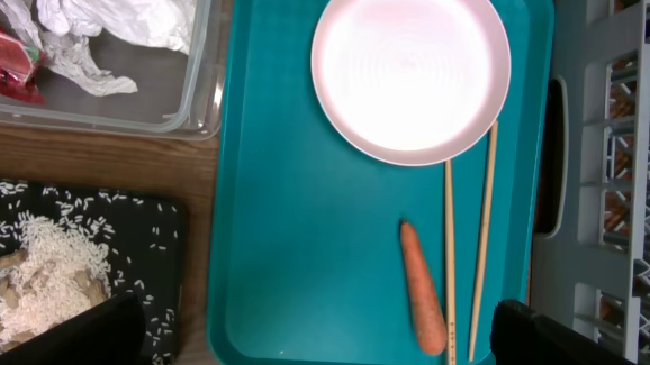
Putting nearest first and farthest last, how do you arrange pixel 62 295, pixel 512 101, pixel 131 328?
pixel 131 328 → pixel 62 295 → pixel 512 101

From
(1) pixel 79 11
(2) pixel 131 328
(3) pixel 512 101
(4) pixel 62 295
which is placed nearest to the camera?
(2) pixel 131 328

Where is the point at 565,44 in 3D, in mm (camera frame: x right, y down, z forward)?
(222, -128, 338)

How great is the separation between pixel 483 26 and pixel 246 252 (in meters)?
0.308

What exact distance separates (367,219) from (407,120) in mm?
102

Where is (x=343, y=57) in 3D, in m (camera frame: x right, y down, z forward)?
(0.017, -0.116, 0.340)

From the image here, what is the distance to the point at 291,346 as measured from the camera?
34.9 cm

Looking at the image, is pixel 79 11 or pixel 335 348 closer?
pixel 79 11

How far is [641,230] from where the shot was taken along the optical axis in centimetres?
27.1

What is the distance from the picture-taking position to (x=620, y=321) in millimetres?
302

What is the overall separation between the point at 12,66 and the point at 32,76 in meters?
0.013

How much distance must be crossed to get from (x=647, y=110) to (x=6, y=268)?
0.537m

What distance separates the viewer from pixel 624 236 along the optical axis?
0.294 meters

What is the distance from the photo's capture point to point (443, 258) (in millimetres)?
360

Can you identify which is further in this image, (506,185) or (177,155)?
(506,185)

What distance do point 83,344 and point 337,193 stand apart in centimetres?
28.4

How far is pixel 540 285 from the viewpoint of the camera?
0.361m

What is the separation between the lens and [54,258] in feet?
1.051

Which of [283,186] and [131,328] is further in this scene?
[283,186]

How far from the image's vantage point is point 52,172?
12.85 inches

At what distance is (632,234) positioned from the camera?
0.271 m

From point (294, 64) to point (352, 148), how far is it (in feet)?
0.315

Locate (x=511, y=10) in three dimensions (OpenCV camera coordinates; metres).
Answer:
(0.183, -0.169, 0.359)
